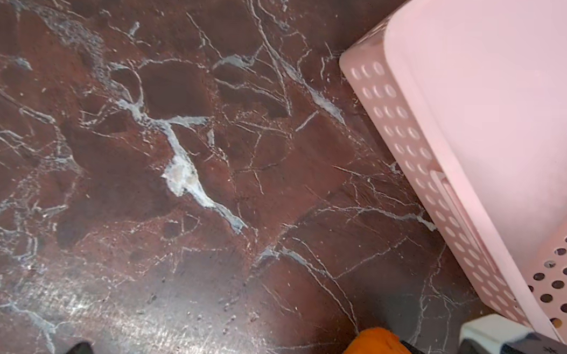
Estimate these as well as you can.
Say whether the spot at pixel (183, 15) sits closer to the lens than the spot at pixel (258, 335) does. True or false?
=> True.
At what distance from the camera does the spot at pixel (64, 280) appear? Use millimetres. Answer in a sentence.
=> The distance from the camera to the spot at pixel (64, 280) is 224 mm.
How far apart are the spot at pixel (106, 150) and the spot at pixel (441, 84) in real space, point to point? Use millimetres. Reply in plain English.
=> Straight-line distance, the spot at pixel (106, 150) to the spot at pixel (441, 84): 253 mm.
Tell me which of the spot at pixel (441, 84) and the spot at pixel (244, 20) sits nearer to the lens. Answer in a sentence.
=> Of the spot at pixel (441, 84) and the spot at pixel (244, 20), nearest the camera position is the spot at pixel (244, 20).
Which lies at a shorter distance from the camera: the spot at pixel (106, 150) or the spot at pixel (373, 319)? Answer in a sentence.
=> From the camera's viewpoint, the closer of the spot at pixel (106, 150) and the spot at pixel (373, 319) is the spot at pixel (106, 150).
Find the real distance, not the image one, between the spot at pixel (258, 335) and the spot at pixel (373, 319). Use millimetres. Answer in a sentence.
=> A string stretched from the spot at pixel (258, 335) to the spot at pixel (373, 319) would measure 94 mm.
